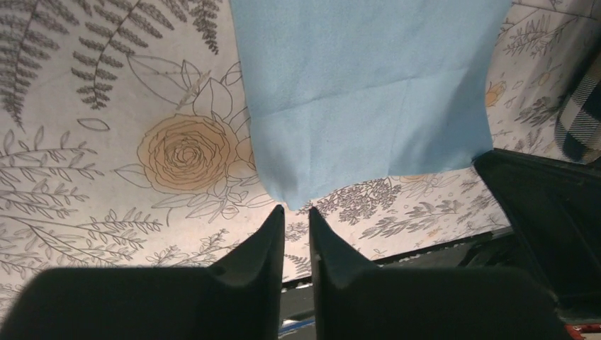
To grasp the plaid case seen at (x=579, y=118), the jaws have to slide right.
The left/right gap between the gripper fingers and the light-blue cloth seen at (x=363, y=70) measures 3.1 cm right.
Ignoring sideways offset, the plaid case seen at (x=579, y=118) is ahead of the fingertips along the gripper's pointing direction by 7.4 cm.
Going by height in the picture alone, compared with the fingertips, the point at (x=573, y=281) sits lower.
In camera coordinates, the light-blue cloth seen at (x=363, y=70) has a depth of 14.0 cm.
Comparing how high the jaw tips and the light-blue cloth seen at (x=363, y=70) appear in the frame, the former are lower.
